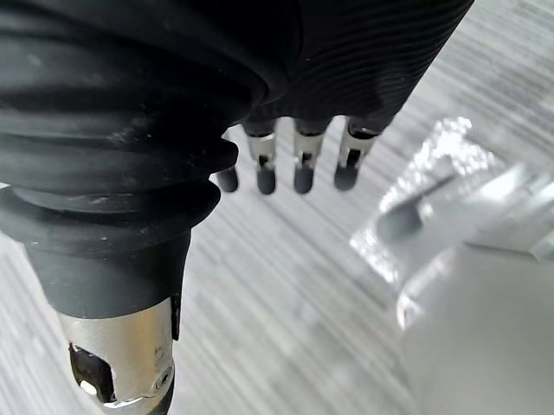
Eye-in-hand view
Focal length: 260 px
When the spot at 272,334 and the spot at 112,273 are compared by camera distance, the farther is the spot at 272,334.
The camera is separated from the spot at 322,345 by 58.7 cm.
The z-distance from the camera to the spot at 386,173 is 52.7 cm.
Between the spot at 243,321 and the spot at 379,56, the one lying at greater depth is the spot at 243,321.
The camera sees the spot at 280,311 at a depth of 62.5 cm.
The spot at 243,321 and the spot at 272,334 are 8.0 cm apart.
